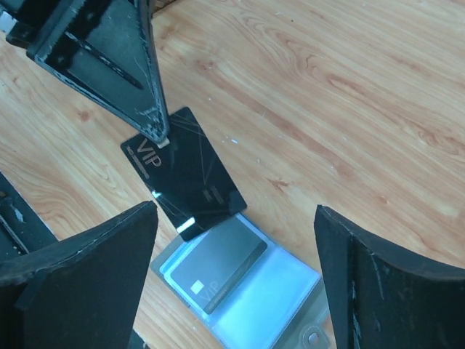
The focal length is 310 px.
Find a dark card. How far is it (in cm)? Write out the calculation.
Position in the image: (182, 171)
Opposite edges: (153, 194), (217, 156)
Size in the image = sqrt((217 - 153)^2 + (194 - 156)^2) = 74 px
True size: about 5.0 cm
Depth = focal length * true size / size in the image = 310 * 5.0 / 74 = 20.9 cm
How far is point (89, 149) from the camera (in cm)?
37.6
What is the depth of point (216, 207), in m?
0.217
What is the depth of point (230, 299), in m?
0.287
